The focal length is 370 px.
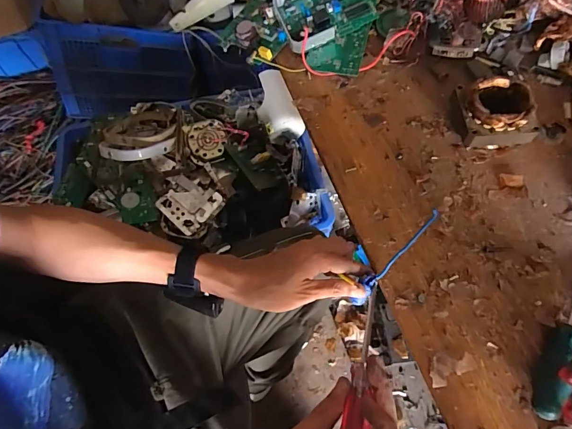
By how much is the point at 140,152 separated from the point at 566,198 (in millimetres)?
708

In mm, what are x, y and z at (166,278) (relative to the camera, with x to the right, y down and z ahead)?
(-132, 70, 416)

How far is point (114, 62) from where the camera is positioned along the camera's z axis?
123.3 centimetres

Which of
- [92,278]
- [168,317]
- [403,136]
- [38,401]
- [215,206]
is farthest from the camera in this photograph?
[215,206]

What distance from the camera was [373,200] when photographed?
0.450 m

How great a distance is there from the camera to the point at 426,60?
541mm

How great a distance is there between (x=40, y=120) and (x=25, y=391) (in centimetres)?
143.6

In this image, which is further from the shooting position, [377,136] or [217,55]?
[217,55]

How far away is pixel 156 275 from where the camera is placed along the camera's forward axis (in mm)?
417

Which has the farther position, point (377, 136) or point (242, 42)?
point (242, 42)

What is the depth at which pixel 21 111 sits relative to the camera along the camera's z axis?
4.852 ft

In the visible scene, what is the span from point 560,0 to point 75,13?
1211mm

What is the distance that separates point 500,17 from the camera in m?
0.543

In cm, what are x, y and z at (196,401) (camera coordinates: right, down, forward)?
(-11.3, 23.6, 48.1)

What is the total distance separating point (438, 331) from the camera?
1.247 ft

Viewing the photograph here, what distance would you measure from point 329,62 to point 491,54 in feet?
0.761

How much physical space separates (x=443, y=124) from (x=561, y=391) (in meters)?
0.315

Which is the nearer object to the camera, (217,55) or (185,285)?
(185,285)

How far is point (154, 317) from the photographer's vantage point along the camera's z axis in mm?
540

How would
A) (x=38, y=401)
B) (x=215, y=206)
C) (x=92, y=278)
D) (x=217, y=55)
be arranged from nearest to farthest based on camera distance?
(x=38, y=401) < (x=92, y=278) < (x=215, y=206) < (x=217, y=55)

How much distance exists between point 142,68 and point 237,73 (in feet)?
1.045

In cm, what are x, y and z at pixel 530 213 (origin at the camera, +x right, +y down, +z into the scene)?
(27.9, -0.1, 42.6)

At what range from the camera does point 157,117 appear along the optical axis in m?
0.939
